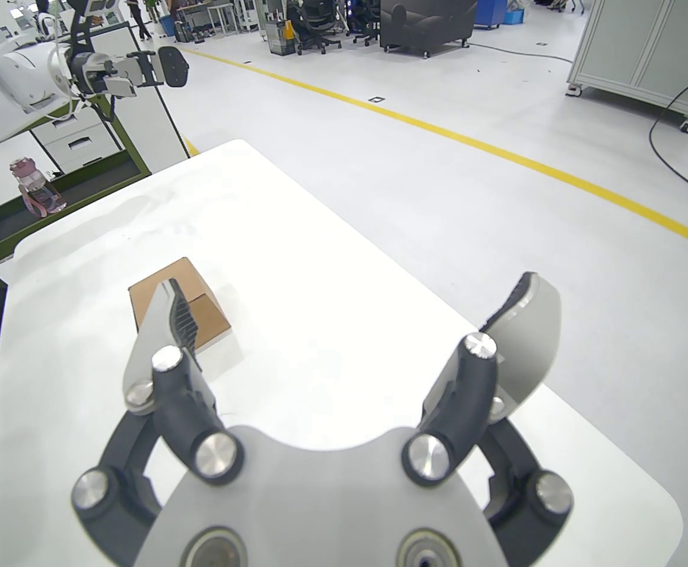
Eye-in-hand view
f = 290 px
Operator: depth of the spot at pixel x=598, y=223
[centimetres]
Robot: Roughly 124.7 cm from the viewpoint.
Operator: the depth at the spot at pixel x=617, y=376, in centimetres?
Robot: Around 85.9 cm.
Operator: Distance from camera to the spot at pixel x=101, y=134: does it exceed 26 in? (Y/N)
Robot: Y
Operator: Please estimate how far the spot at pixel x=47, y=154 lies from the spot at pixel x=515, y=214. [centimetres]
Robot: approx 230.6 cm
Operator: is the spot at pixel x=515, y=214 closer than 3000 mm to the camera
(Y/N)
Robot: Y
